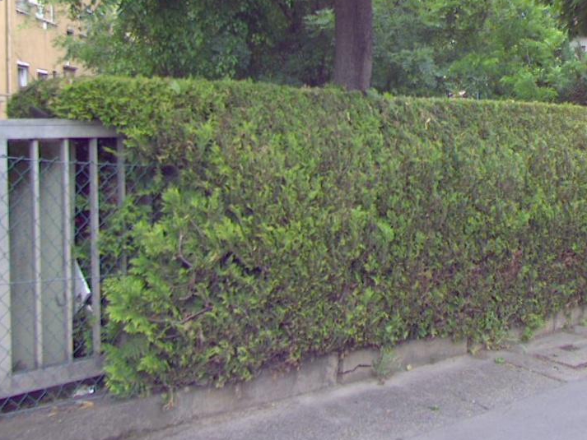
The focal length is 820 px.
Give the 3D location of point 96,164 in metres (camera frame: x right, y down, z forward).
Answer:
(-0.86, -0.24, 3.60)

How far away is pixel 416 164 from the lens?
184 inches

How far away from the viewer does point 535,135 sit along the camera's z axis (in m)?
5.54

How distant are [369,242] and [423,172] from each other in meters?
0.60

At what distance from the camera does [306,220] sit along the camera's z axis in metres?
4.10

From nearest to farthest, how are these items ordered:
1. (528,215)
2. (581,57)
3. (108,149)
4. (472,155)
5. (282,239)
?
(108,149) < (282,239) < (472,155) < (528,215) < (581,57)

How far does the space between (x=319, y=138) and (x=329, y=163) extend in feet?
0.48

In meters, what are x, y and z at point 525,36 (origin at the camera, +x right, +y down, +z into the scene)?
(3.56, -2.70, 12.28)

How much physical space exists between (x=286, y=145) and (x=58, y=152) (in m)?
1.09

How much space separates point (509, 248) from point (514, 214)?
23 centimetres

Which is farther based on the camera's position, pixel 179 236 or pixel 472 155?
pixel 472 155

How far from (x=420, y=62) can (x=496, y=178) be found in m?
6.47

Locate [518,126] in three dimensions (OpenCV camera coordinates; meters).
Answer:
(1.51, -0.61, 5.44)

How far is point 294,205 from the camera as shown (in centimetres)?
404

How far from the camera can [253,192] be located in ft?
12.8

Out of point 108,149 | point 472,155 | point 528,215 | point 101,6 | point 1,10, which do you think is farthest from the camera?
point 1,10

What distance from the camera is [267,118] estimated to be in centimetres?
398

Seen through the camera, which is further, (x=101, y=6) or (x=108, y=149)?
(x=101, y=6)

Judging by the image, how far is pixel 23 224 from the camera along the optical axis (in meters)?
3.48

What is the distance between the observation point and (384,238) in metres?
4.51

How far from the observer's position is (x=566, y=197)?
574 cm

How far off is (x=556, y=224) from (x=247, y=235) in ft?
9.05
